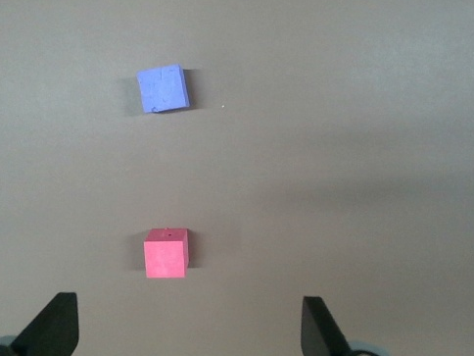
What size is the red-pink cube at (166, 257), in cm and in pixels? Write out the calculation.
True size ≈ 7.6 cm
Endpoints: (166, 228), (166, 277)
Size in the image = 277 - 228 = 49 px
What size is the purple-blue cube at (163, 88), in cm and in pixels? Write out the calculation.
True size ≈ 6.3 cm
Endpoints: (141, 93), (185, 84)
Size in the image = √((185 - 141)² + (93 - 84)²) = 45 px
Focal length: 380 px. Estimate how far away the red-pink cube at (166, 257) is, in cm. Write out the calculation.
Depth = focal length · true size / size in the image = 380 · 7.6 / 49 = 58.9 cm
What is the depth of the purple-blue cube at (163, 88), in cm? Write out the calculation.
Depth = focal length · true size / size in the image = 380 · 6.3 / 45 = 53.2 cm
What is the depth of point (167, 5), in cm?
56.8
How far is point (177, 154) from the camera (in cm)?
60.6
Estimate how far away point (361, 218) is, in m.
0.614
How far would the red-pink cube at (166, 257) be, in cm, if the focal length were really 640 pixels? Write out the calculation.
Depth = focal length · true size / size in the image = 640 · 7.6 / 49 = 99.3 cm
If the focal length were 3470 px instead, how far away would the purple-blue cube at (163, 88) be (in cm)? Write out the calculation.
Depth = focal length · true size / size in the image = 3470 · 6.3 / 45 = 485.8 cm
